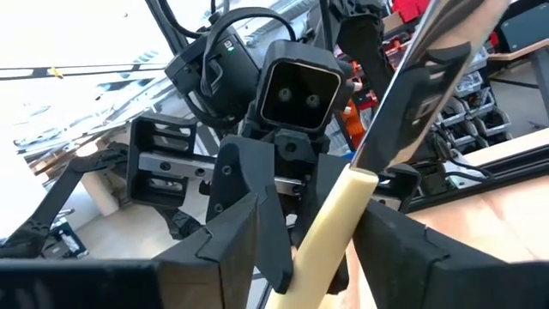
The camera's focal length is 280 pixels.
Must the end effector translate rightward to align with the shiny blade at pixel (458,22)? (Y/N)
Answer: Y
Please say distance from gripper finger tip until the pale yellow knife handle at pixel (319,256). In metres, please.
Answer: About 0.021 metres
